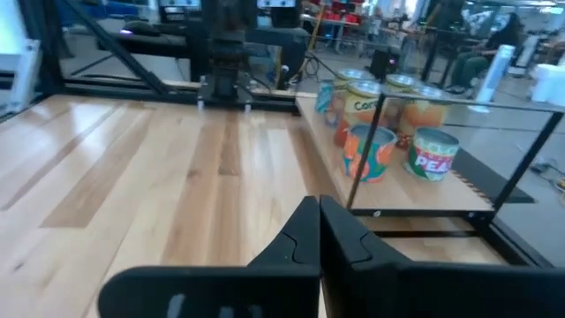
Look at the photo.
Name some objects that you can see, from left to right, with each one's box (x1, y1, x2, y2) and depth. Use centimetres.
1. black metal frame: [0, 0, 563, 268], 56.3 cm
2. orange food can: [334, 80, 380, 147], 43.2 cm
3. corn can: [384, 74, 421, 131], 52.4 cm
4. orange food can: [397, 86, 448, 149], 47.9 cm
5. green pea can: [403, 127, 459, 182], 41.6 cm
6. white bucket: [531, 64, 560, 102], 398.9 cm

